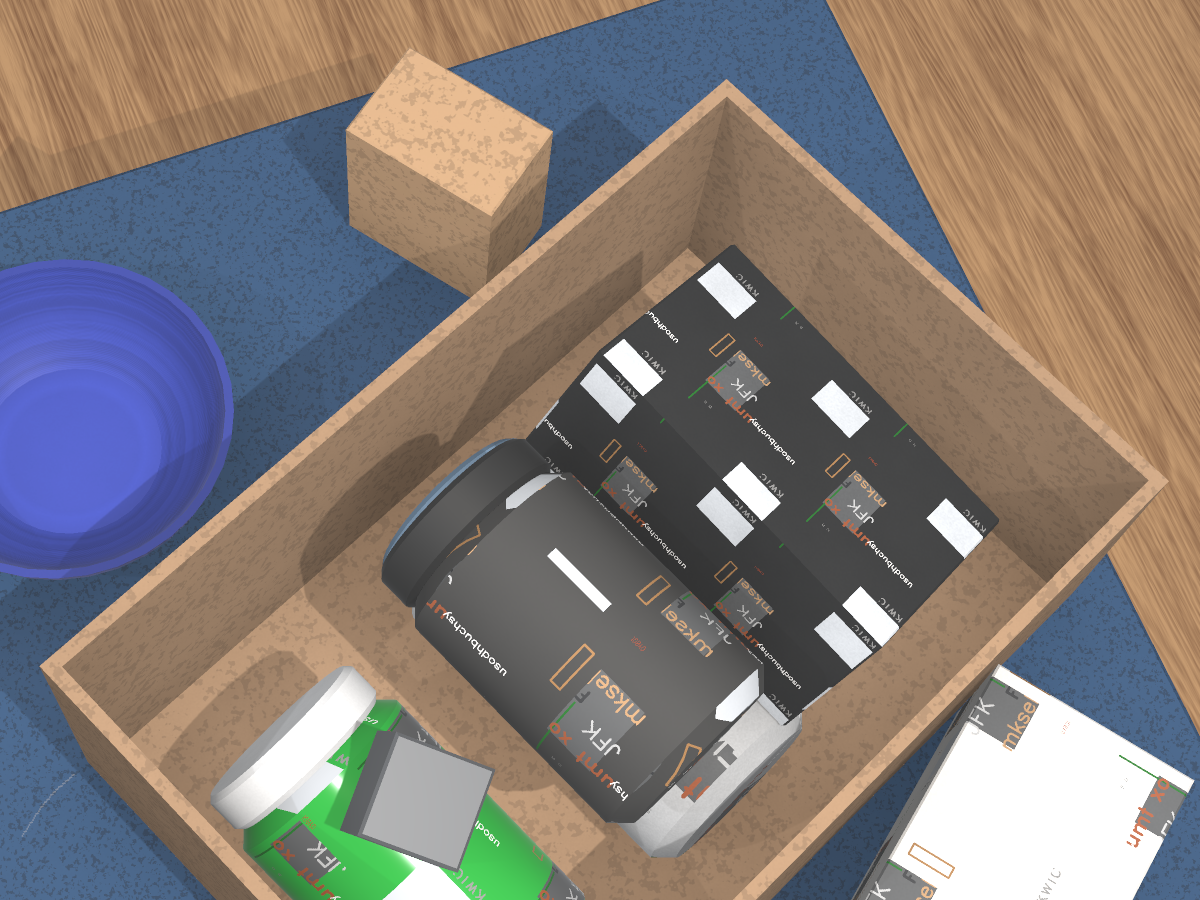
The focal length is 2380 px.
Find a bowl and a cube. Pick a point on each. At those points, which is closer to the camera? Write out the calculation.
Bowl: pixel (102, 417), depth ~ 87.2 cm
Cube: pixel (417, 799), depth ~ 71.2 cm
Comparison: 71.2 < 87.2
Answer: cube
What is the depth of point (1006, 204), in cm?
186.4
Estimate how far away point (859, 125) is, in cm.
94.6
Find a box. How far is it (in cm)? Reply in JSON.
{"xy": [446, 173], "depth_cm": 83.8}
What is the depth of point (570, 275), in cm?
82.4
